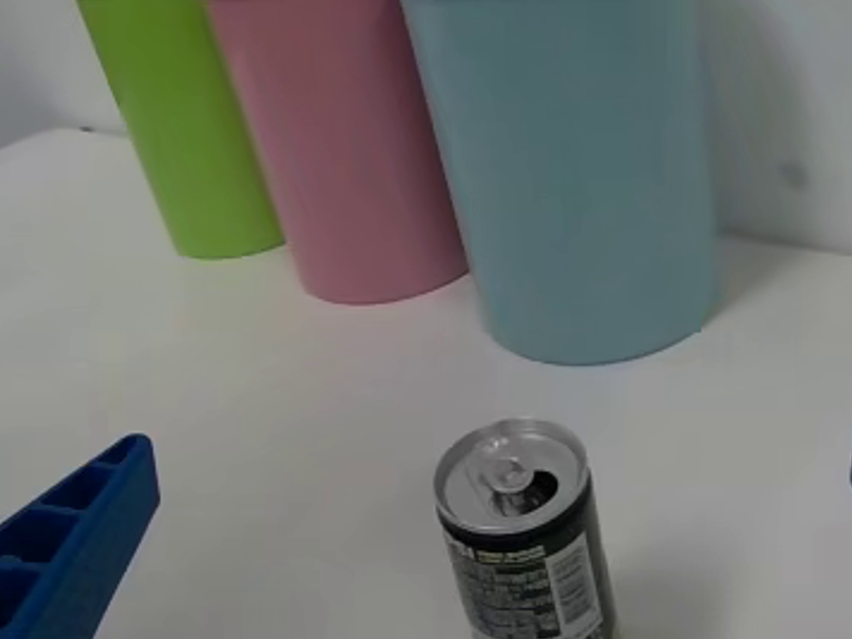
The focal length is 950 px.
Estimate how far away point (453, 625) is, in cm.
38.2
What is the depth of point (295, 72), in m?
0.560
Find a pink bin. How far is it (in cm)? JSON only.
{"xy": [345, 106], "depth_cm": 56.8}
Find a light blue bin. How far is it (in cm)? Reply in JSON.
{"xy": [570, 125], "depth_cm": 46.3}
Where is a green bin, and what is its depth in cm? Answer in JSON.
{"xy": [173, 92], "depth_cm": 67.7}
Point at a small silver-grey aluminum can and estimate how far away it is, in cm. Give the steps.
Location: (532, 577)
Opposite edges: (461, 594), (607, 567)
Apparent span = √((607 - 461)² + (594 - 567)²) = 148 px
Actual span ≈ 4.9 cm
Depth = focal length · actual span / apparent span = 950 · 4.9 / 148 = 31.5 cm
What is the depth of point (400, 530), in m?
0.435
